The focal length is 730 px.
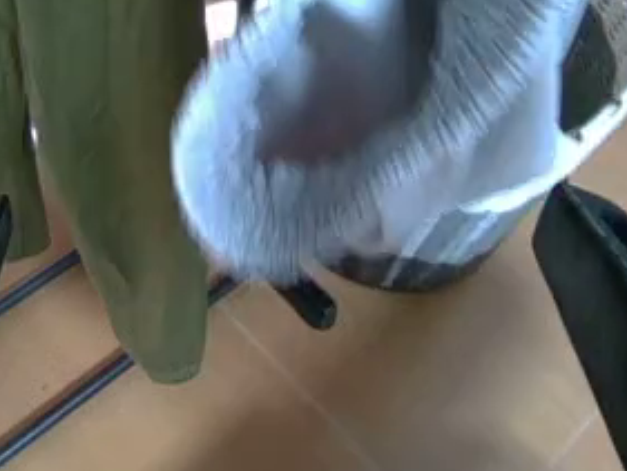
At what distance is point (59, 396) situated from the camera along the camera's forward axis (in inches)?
32.15

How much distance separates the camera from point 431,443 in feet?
2.91

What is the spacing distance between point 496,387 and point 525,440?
2.81 inches

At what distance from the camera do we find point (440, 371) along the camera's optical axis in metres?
0.94

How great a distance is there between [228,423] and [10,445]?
0.830 feet

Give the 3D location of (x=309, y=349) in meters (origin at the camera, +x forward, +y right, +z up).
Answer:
(0.920, -0.008, -0.144)

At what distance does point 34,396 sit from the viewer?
0.81 metres

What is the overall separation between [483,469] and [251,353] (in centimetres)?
30.8

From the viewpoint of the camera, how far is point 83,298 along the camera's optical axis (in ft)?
2.90

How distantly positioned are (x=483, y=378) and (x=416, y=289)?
14.0 centimetres

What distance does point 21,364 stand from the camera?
825 millimetres

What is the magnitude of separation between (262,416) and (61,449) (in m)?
0.24

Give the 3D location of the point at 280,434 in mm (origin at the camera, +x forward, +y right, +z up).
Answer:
(855, -41, -236)

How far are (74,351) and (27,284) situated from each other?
0.363 ft

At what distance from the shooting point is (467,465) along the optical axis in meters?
0.88

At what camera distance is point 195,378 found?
0.87 m

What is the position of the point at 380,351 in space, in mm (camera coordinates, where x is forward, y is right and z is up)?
(937, 82, -148)

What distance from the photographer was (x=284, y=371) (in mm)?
898
